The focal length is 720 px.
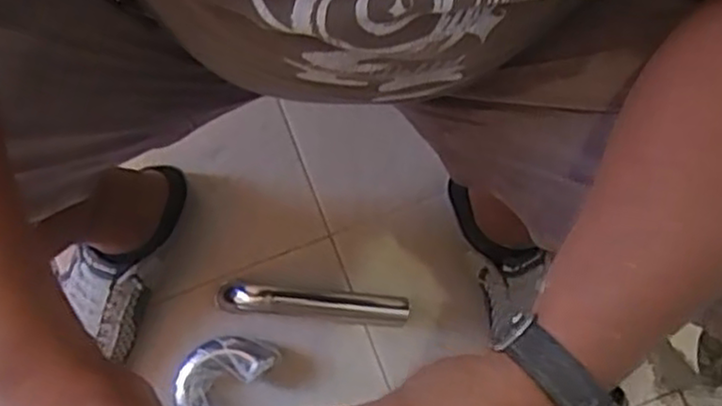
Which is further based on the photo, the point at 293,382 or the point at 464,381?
the point at 293,382

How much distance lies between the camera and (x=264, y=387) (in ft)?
2.633

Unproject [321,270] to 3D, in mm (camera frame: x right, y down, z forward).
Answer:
(-45, 76, 818)

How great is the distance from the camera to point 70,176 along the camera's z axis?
1.519 ft

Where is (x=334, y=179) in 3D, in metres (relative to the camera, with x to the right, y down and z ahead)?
(-0.031, -0.027, 0.841)

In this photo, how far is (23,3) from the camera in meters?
0.405

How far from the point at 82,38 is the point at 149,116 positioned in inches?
2.56

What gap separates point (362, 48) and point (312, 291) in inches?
19.78

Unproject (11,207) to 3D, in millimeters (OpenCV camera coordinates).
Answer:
(-157, 2, 323)

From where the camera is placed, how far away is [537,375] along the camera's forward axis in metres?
0.323

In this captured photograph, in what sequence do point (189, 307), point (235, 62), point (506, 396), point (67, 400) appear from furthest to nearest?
1. point (189, 307)
2. point (235, 62)
3. point (506, 396)
4. point (67, 400)

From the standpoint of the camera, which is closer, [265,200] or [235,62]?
[235,62]

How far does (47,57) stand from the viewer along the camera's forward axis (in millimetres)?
414

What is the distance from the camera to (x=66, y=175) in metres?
0.461

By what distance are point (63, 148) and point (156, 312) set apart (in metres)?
0.376

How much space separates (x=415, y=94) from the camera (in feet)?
1.401

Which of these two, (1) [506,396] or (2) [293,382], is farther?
(2) [293,382]

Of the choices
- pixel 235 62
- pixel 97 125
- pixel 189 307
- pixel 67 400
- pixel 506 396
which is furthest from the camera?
pixel 189 307

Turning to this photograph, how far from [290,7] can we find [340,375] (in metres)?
0.566

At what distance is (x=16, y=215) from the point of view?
1.062 feet

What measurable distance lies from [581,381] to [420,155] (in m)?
0.544

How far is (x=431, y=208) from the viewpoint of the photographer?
0.833 meters

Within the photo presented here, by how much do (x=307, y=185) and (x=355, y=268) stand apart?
11.1cm
